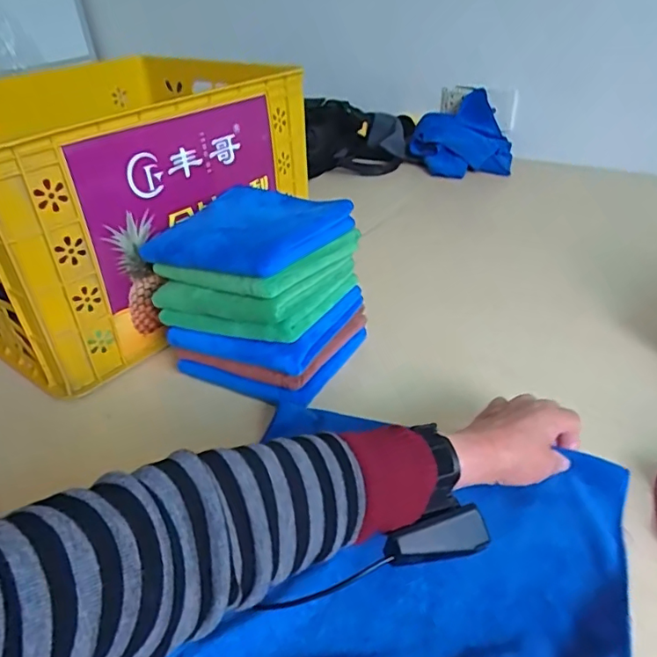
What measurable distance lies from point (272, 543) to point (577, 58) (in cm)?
138.4

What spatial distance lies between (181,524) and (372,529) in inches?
5.58

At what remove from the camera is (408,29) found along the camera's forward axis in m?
1.394

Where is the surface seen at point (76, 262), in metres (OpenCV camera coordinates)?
(-0.268, -0.070, 0.568)

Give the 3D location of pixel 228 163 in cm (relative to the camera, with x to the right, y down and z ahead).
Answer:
(-13.0, -21.5, 69.2)

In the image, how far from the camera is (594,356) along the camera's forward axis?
0.649 meters

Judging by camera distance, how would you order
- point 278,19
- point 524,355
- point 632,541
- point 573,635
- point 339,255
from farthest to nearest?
1. point 278,19
2. point 524,355
3. point 339,255
4. point 632,541
5. point 573,635

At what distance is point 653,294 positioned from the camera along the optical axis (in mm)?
690

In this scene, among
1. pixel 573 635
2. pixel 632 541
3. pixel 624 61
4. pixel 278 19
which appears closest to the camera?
pixel 573 635

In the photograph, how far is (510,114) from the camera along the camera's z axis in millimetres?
1318

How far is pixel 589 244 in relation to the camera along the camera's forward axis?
787 millimetres

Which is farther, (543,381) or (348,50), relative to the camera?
(348,50)

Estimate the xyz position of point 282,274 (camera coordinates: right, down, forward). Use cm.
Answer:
(-4.4, -5.2, 51.5)

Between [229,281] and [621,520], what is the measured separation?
40.2 centimetres

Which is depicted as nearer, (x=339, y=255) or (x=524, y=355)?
(x=339, y=255)

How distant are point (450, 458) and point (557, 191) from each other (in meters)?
0.782

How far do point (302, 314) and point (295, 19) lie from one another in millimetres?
801

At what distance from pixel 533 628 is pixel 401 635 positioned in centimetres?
9.1

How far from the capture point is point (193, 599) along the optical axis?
0.272 m

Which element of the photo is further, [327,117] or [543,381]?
[327,117]

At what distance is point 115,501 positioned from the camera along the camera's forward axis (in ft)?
0.845

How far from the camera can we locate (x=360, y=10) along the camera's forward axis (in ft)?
3.943

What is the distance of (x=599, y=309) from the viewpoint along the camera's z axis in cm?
69.7
